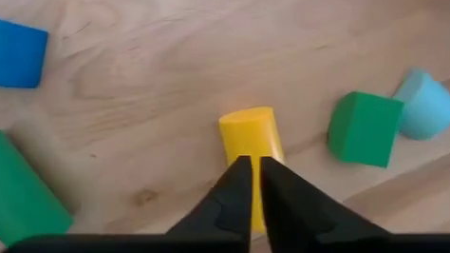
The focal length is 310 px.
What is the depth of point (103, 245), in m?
0.035
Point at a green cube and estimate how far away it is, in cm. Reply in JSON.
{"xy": [364, 126], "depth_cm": 16.4}
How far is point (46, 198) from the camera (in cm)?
15.3
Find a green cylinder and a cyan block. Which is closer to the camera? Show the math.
Green cylinder: pixel (3, 185), depth ≈ 14.1 cm
Cyan block: pixel (426, 107), depth ≈ 17.0 cm
Depths: 14.1 < 17.0
Closer: green cylinder
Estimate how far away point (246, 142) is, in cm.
15.3
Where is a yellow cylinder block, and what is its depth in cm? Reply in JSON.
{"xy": [249, 134], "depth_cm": 15.2}
